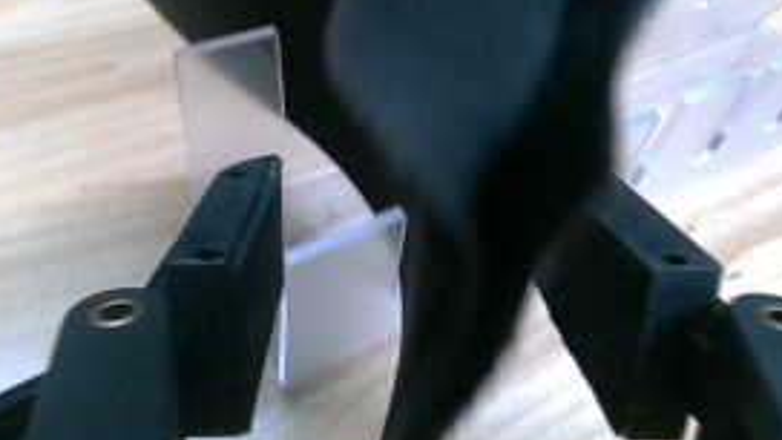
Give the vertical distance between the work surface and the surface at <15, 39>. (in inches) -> 0.0 inches
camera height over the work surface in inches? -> 6.6 inches
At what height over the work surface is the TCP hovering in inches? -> 3.1 inches
